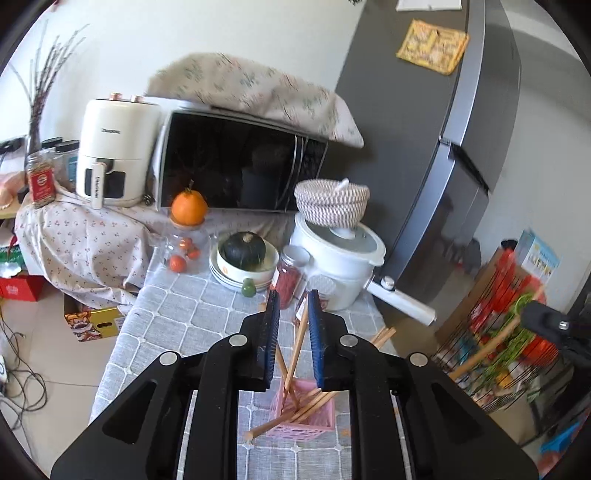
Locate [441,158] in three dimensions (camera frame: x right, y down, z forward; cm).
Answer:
(40.6, -23.1, 50.8)

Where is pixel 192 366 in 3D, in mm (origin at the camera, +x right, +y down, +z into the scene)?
(-38, 46, 68)

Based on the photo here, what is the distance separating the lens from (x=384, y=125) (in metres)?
0.654

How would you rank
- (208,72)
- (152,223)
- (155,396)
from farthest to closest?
(152,223) → (208,72) → (155,396)

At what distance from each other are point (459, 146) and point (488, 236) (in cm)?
235.4

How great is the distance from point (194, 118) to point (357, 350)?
0.533 metres

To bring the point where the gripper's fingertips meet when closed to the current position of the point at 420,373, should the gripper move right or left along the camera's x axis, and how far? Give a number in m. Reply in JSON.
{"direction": "right", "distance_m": 0.039}

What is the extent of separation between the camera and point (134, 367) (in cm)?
26.6

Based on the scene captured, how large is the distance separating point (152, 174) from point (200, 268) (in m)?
0.306

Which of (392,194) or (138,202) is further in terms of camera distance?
(392,194)

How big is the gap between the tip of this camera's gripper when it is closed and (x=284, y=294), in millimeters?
367

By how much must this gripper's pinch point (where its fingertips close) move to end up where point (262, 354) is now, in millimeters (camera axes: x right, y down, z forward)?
(-11, 6, -56)

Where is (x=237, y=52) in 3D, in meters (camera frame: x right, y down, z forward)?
(-0.210, -0.690, 0.595)

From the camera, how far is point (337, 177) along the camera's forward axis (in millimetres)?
857

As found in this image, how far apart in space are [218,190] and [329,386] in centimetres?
56.6

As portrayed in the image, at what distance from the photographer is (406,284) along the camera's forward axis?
72.7 cm

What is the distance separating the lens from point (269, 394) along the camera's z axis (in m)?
0.322

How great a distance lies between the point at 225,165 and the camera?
1.735 ft

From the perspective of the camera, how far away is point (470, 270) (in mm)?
2005

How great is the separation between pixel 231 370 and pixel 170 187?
0.534 meters

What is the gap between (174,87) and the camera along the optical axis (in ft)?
1.069

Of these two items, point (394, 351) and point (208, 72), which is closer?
point (208, 72)

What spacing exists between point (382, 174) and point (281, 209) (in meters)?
0.351

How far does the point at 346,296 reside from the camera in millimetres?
523

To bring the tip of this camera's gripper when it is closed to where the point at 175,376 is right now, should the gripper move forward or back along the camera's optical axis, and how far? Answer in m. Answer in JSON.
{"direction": "back", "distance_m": 0.073}

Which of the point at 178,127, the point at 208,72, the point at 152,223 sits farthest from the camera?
the point at 152,223

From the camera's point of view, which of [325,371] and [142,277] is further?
[142,277]
